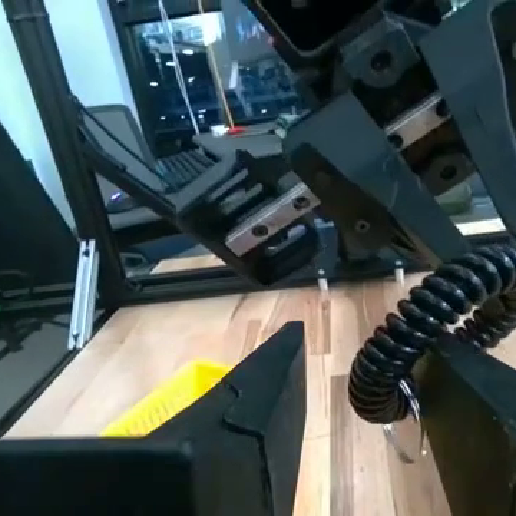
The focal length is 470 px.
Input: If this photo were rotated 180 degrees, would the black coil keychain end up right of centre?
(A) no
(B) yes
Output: (A)
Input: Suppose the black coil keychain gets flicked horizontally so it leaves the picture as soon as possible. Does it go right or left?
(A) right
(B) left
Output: (A)
